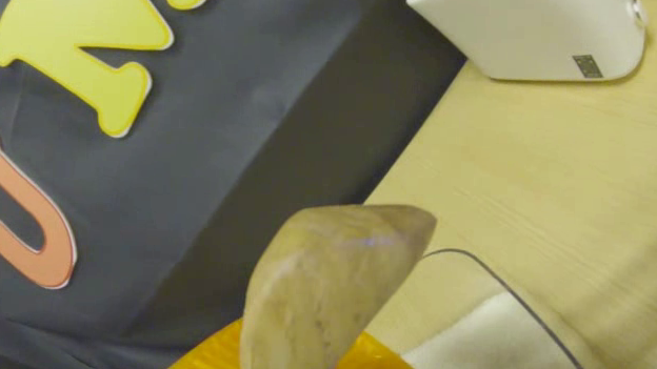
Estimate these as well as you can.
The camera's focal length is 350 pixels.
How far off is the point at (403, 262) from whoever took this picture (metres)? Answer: That's 0.082 metres.
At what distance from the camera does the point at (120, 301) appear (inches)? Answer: 21.4 inches or so.
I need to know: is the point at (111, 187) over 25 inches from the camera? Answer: no
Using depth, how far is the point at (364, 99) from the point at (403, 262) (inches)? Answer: Somewhere around 16.0 inches.
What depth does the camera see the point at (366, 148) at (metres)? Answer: Roughly 0.499 metres from the viewpoint.
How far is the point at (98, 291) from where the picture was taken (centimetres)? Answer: That's 52.7 centimetres.
